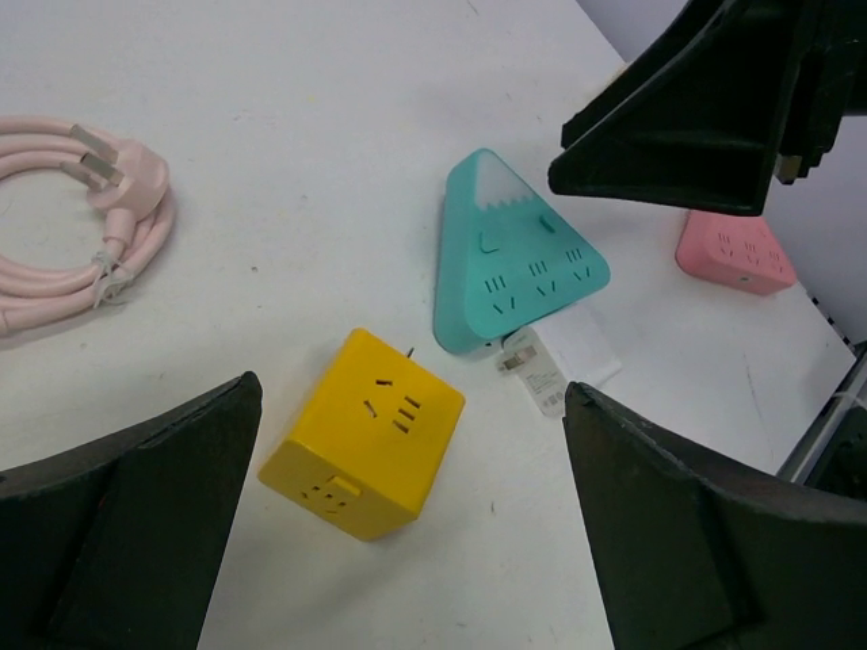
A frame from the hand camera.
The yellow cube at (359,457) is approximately 5.6 centimeters in width.
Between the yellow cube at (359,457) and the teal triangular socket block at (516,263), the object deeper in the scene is the teal triangular socket block.
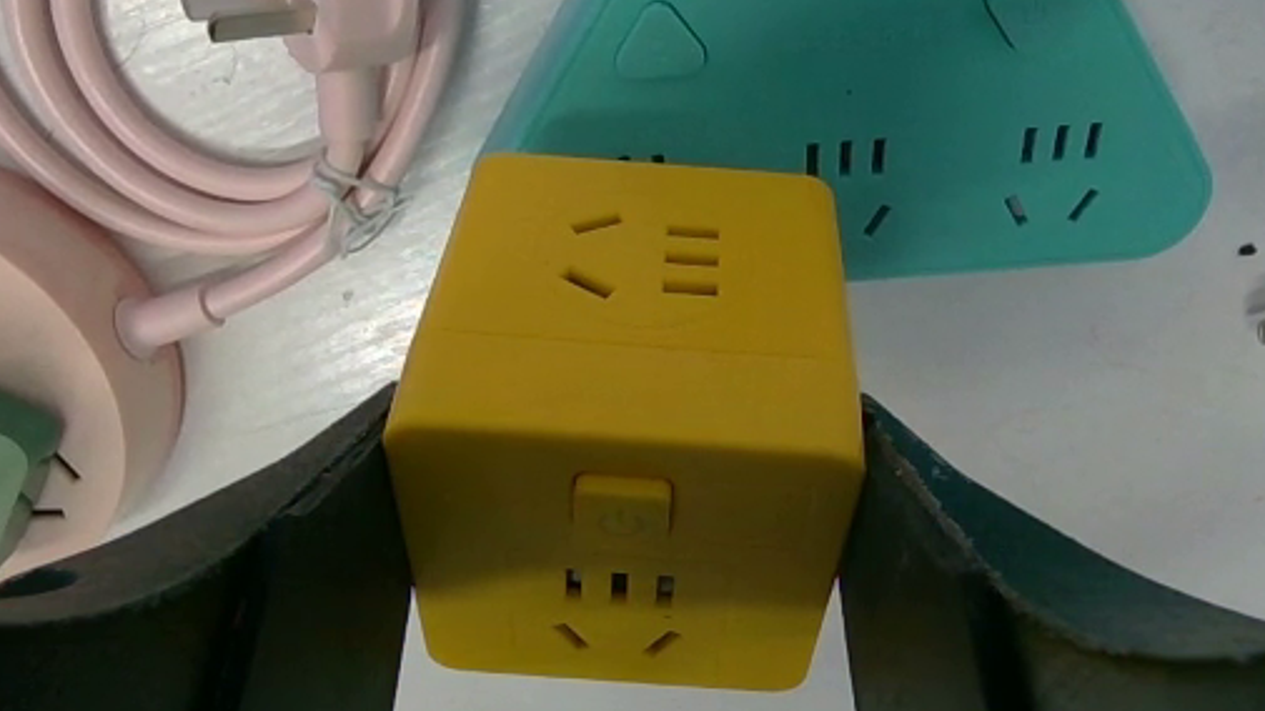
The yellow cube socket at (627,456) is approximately 5.6 centimeters in width.
